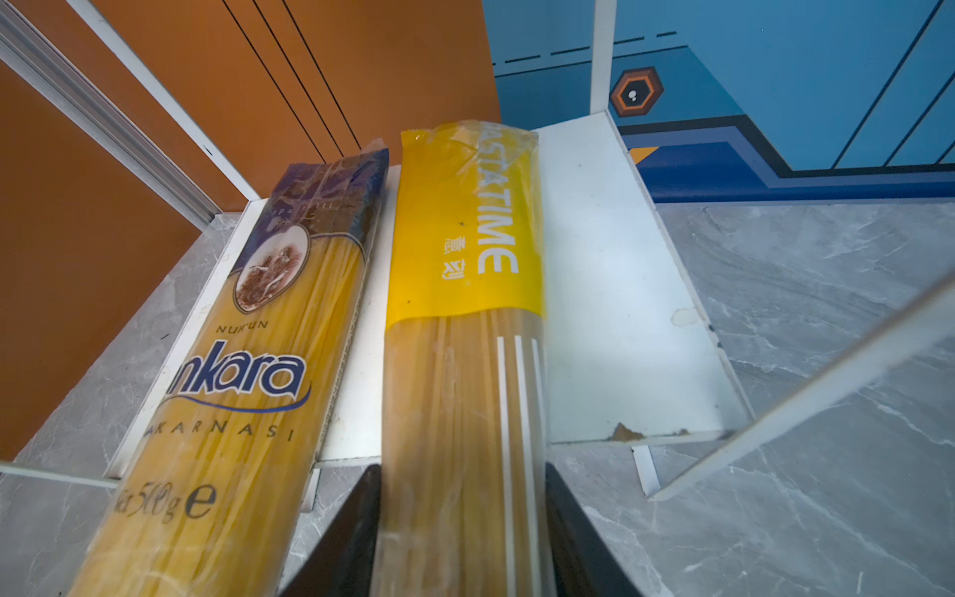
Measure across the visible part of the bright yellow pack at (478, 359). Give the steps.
Physical size ≈ 5.5 cm
Edges: (384, 359), (542, 359)
Apparent size = 542 − 384 = 158 px
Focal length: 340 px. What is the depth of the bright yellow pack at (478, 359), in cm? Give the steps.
Depth = focal length × physical size / apparent size = 340 × 5.5 / 158 = 11.8 cm
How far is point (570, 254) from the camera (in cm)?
17.1
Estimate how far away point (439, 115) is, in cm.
39.3
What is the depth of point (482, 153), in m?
0.18
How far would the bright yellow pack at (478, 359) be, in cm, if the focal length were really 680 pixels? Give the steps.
Depth = focal length × physical size / apparent size = 680 × 5.5 / 158 = 23.7 cm
